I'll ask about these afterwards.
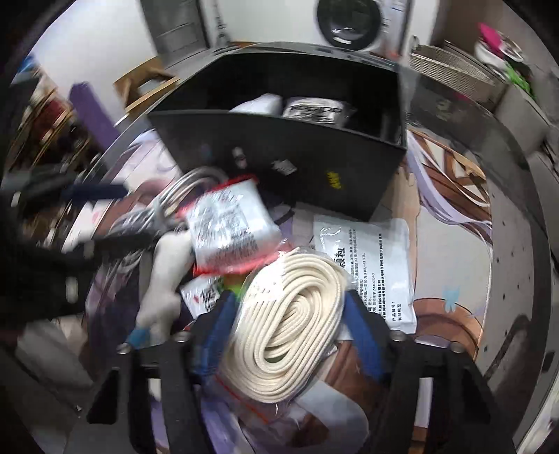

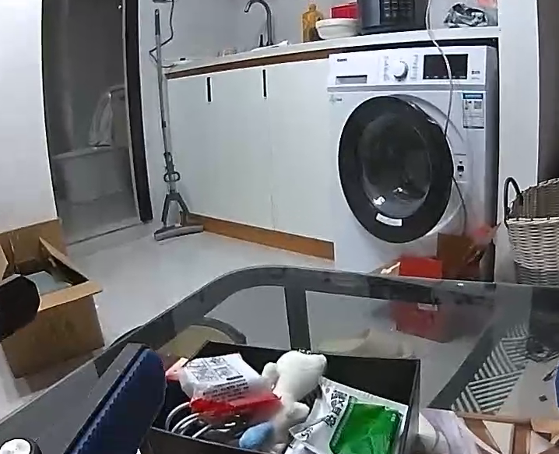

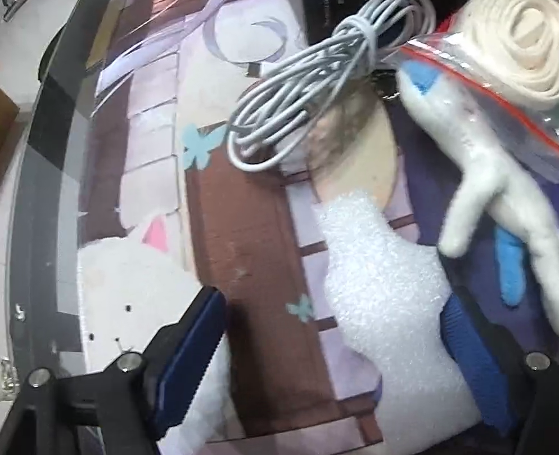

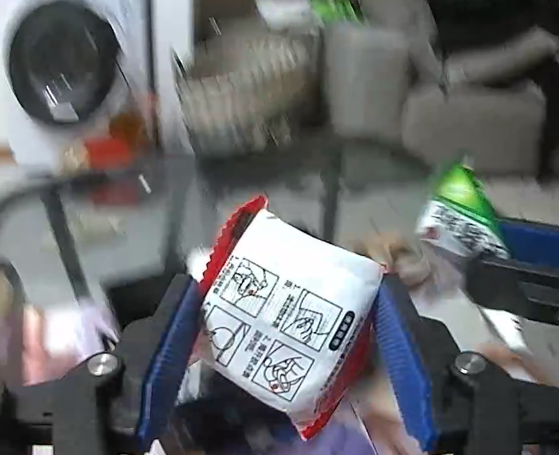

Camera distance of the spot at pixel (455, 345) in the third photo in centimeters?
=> 9.2
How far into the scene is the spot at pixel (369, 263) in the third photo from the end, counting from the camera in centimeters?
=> 168.0
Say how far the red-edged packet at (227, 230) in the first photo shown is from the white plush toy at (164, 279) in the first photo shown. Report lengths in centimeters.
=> 5.5
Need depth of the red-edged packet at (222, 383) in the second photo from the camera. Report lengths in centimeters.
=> 29.7
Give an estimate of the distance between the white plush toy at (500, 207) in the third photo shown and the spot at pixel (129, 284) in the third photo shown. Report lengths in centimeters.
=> 15.0
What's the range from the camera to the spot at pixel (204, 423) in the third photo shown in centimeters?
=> 11.8
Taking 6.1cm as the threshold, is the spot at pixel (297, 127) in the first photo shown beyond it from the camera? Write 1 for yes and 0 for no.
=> 1
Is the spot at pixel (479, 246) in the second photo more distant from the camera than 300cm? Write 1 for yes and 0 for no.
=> 0
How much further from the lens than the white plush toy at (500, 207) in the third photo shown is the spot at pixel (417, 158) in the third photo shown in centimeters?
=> 3.7
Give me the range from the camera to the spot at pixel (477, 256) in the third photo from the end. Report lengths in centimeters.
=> 133.9
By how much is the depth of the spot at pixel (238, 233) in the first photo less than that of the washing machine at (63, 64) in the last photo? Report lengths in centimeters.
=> 110.9
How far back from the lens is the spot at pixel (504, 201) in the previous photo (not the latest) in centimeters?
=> 9.7
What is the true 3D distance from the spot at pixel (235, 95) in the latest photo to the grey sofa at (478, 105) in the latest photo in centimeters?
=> 82.7
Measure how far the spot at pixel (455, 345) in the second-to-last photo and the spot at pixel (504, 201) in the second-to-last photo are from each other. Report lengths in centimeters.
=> 5.1
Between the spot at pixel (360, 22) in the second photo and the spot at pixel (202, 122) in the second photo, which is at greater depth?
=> spot at pixel (202, 122) in the second photo
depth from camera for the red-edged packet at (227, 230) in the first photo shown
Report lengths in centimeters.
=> 12.1
